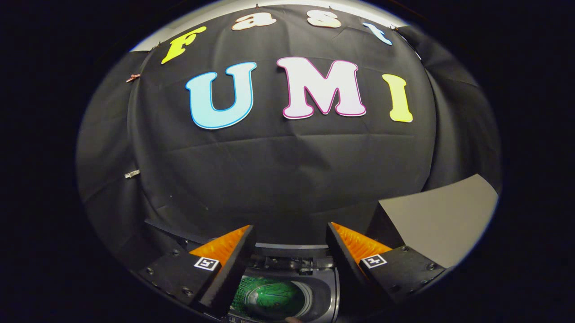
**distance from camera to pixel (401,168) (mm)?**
626 millimeters

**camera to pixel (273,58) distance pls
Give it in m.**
0.441 meters

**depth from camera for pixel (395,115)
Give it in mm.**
537 millimeters

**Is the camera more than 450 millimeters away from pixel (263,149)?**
Yes

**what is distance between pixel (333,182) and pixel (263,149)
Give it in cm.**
34.7 centimeters

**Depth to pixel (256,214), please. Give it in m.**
0.678 meters

